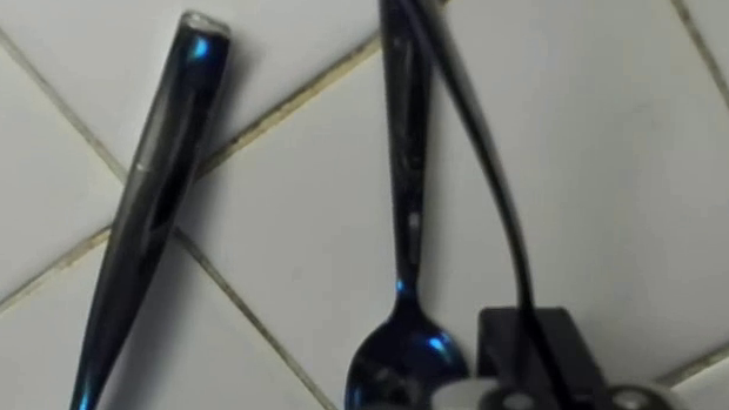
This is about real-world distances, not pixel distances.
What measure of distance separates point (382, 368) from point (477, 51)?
2.81 inches

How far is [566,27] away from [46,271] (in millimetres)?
121

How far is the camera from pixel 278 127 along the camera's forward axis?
0.18m

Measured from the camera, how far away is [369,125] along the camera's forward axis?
0.577 feet

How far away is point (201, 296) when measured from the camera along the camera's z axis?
0.626ft

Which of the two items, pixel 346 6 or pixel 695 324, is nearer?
pixel 346 6

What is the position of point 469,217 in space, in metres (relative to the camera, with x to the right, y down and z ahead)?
(0.022, 0.003, 0.182)

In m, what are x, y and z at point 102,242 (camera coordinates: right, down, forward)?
(-0.057, 0.008, 0.187)

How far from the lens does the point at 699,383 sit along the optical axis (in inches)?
7.65

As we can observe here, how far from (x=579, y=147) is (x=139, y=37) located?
9.0cm

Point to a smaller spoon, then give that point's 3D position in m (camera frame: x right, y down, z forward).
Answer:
[408,167], at (0.009, -0.007, 0.174)

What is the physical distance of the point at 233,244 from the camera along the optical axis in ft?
0.61

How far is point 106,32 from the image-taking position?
0.561 feet

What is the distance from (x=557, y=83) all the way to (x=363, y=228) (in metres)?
0.05

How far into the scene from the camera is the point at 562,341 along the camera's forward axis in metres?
0.15

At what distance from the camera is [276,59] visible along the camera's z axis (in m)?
0.17
